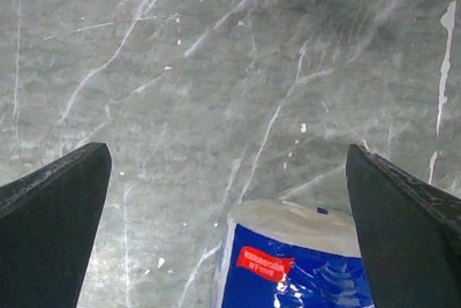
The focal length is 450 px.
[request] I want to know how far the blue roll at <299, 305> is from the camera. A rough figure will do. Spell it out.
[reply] twenty-three centimetres
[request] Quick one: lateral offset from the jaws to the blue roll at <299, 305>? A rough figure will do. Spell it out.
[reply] three centimetres to the right
